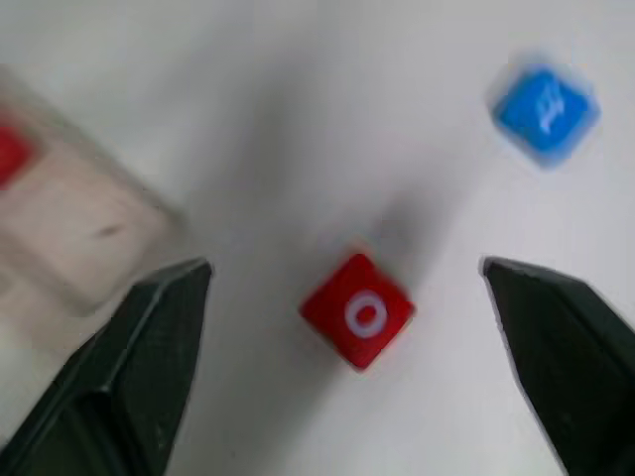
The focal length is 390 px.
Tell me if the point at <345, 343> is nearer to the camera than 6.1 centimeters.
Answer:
no
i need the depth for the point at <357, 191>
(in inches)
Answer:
It's about 7.0 inches away.
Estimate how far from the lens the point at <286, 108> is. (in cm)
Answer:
Roughly 18.1 centimeters.
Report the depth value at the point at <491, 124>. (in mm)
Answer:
I'd say 182 millimeters.
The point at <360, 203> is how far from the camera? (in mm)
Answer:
It's roughly 176 millimeters from the lens.
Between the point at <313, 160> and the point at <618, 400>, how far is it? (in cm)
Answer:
14.0 centimeters or so.
